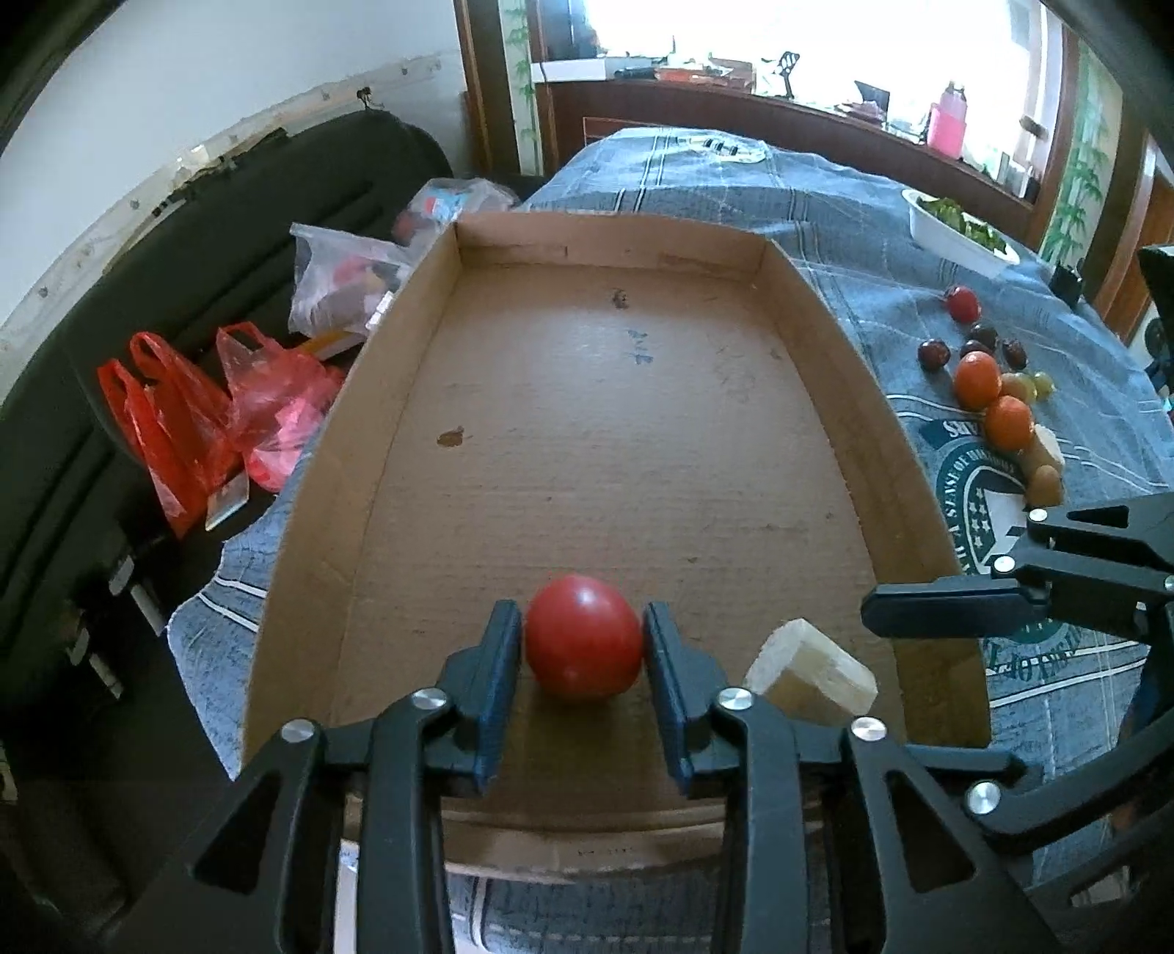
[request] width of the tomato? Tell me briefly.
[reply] roughly 2.9 cm
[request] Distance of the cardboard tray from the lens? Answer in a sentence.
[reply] I'd say 16.9 cm.
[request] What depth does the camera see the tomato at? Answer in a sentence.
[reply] Its depth is about 10.0 cm.
